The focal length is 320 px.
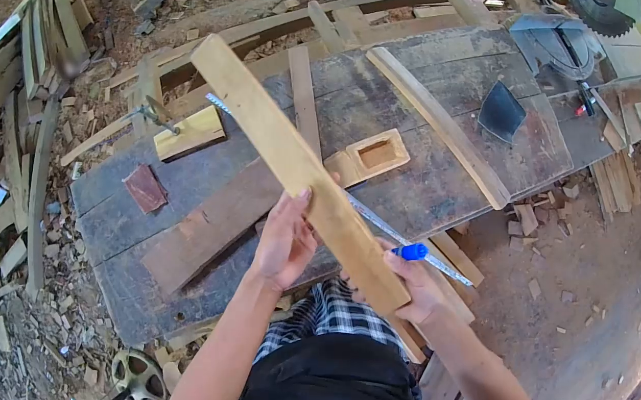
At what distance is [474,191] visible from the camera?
1.939ft

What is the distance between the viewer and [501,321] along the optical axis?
4.144ft

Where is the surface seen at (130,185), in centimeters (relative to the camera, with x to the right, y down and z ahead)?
(-39.9, -4.3, 57.6)

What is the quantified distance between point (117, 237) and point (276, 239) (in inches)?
18.06

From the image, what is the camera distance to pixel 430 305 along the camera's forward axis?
1.245ft

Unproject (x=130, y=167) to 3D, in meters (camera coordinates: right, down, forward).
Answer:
(-0.411, -0.083, 0.592)

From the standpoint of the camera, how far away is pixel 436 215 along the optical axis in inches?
23.09

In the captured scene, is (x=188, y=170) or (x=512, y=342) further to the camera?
(x=512, y=342)

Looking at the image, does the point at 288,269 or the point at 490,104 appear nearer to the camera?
the point at 288,269

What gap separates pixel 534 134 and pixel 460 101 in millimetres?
206

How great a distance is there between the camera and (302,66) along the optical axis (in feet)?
2.009

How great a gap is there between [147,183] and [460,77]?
0.703m

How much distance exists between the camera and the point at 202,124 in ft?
1.904

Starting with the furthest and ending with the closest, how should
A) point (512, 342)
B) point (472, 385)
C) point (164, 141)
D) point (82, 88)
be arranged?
point (82, 88) > point (512, 342) > point (164, 141) > point (472, 385)

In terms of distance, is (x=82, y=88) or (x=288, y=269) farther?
(x=82, y=88)

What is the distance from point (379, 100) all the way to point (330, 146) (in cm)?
14.2

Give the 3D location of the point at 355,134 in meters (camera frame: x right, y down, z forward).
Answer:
(0.067, -0.128, 0.600)

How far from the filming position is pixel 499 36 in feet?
2.076

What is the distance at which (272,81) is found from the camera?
61.3cm

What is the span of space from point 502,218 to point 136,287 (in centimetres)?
148.7

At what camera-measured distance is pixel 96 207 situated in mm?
591

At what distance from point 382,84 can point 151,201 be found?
52.7 centimetres

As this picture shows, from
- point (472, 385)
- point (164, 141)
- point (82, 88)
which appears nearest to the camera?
point (472, 385)
